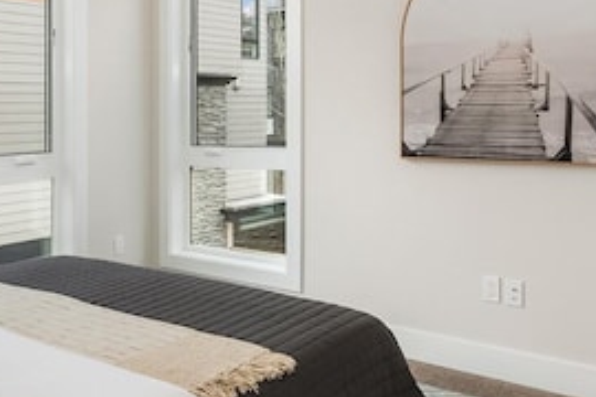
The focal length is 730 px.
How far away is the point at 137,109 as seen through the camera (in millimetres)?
4353

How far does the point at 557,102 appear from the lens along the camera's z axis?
126 inches

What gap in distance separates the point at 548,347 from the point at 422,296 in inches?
22.6

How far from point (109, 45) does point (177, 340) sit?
278 centimetres

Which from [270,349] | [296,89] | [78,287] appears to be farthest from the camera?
[296,89]

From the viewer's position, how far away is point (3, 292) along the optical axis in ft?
7.07

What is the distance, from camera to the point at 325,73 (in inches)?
149

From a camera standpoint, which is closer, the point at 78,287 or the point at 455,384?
the point at 78,287

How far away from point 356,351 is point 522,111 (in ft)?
5.67

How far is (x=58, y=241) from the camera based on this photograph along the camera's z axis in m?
4.05

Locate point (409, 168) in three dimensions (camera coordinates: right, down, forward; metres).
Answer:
(0.52, -0.15, 3.61)

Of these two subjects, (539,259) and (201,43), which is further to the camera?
(201,43)

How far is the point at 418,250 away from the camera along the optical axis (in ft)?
11.9

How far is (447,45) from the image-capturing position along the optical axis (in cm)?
342

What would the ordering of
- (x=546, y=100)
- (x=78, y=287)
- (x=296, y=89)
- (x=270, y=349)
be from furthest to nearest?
(x=296, y=89)
(x=546, y=100)
(x=78, y=287)
(x=270, y=349)

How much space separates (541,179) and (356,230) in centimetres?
92

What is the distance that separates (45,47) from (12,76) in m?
0.29

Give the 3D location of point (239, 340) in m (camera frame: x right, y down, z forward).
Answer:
(-0.15, 0.35, 1.83)

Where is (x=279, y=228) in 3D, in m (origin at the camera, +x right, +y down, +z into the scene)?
(-0.12, 0.16, 4.14)

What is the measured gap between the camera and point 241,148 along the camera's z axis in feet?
13.8

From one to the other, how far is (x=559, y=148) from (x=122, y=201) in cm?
241

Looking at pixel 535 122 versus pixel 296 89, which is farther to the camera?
pixel 296 89

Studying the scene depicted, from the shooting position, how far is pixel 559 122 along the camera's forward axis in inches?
126
